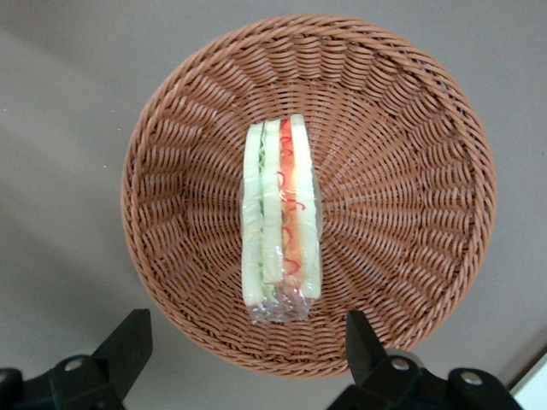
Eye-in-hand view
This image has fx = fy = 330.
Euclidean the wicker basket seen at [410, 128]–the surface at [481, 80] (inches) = 3.1
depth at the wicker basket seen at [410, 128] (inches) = 11.0
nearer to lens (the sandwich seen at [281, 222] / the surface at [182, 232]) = sandwich seen at [281, 222]
